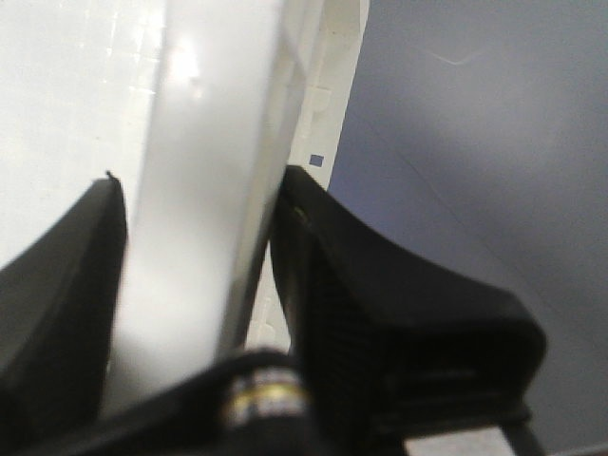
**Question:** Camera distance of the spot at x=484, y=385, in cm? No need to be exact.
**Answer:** 6

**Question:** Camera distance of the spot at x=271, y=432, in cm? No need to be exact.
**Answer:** 5

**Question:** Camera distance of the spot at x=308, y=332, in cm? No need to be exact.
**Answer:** 10

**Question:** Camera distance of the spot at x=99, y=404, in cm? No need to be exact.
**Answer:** 9

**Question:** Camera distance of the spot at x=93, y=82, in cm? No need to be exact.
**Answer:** 28

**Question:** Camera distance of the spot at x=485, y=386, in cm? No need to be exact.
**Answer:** 6

